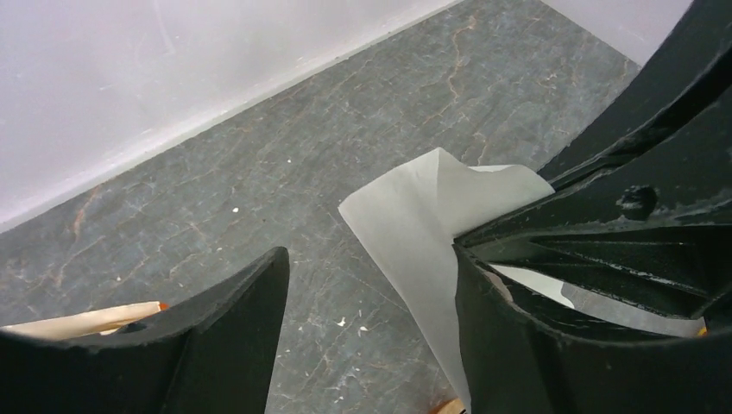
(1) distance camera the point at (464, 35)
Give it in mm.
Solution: 628 mm.
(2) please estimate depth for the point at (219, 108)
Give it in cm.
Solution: 56.1 cm.
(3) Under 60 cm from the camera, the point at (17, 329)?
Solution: Yes.
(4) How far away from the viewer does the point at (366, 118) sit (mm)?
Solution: 550 mm.
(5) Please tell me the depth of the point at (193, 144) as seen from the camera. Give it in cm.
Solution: 53.8 cm.
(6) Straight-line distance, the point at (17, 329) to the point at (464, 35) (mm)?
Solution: 674 mm.
